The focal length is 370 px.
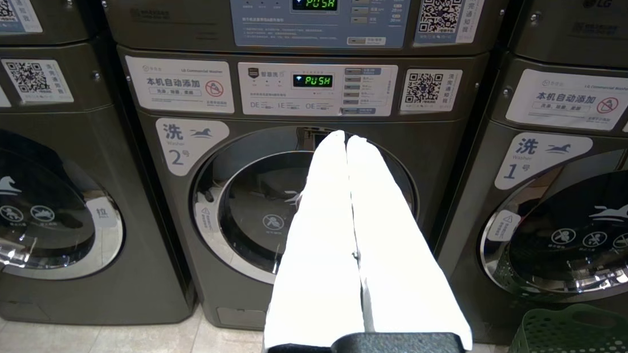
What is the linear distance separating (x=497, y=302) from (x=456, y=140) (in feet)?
1.90

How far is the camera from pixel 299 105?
27.49 inches

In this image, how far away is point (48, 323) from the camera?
1.27 meters

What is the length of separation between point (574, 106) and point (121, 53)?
818 millimetres

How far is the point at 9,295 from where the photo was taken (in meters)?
1.17

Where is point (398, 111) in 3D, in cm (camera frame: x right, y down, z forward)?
(16.0, -12.4, 71.6)

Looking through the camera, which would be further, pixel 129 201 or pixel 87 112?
pixel 129 201

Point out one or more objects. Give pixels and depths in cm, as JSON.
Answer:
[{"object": "green laundry basket", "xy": [584, 339], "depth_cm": 104.8}]

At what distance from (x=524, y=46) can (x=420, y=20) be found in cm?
19.4

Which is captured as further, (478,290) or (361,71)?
(478,290)

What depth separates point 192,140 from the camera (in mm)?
763

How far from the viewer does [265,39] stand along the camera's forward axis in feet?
2.02

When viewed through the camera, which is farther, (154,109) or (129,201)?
(129,201)

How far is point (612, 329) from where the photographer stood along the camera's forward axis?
39.89 inches

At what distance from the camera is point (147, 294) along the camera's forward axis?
45.57 inches

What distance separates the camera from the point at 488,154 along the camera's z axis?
0.78 m

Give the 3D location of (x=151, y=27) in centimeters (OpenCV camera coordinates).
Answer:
(-27.0, -24.8, 61.2)

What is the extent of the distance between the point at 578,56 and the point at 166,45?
69.2 centimetres
